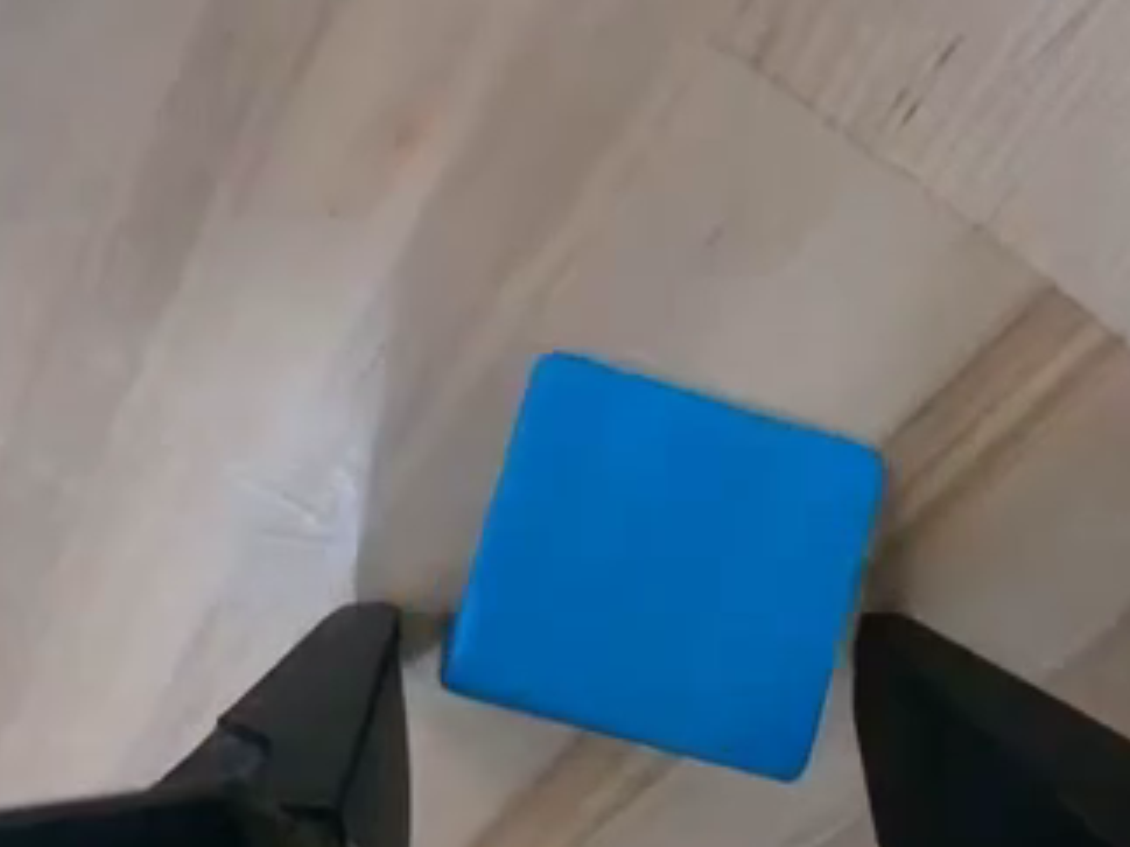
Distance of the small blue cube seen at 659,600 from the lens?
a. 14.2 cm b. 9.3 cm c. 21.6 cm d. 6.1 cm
b.
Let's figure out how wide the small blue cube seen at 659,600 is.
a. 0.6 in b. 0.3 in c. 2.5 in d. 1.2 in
d.
